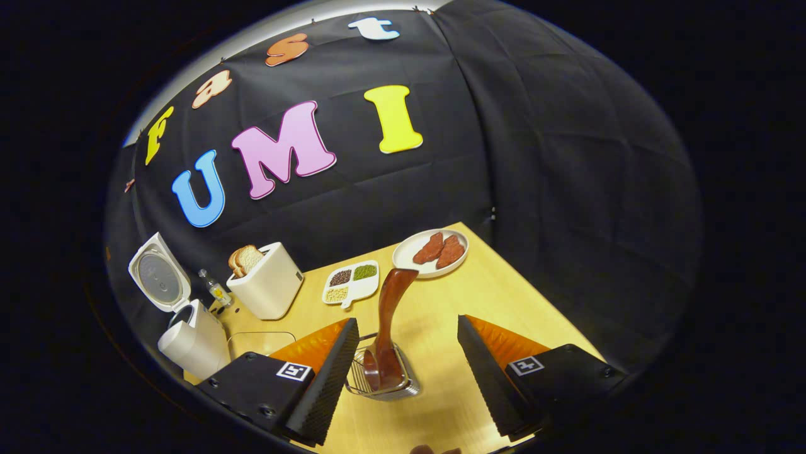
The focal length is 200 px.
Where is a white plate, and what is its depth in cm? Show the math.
Pixel: (404, 253)
Edges: (393, 263), (469, 244)
Size in the image = √((469 − 393)² + (263 − 244)²) = 78 px
Real size ≈ 20.3 cm
Distance from the camera = focal length × real size ÷ size in the image = 200 × 20.3 ÷ 78 = 52.1 cm
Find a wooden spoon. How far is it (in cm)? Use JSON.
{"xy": [376, 369], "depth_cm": 16.3}
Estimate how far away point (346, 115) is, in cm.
56.4
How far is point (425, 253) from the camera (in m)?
0.52
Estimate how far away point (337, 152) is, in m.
0.61
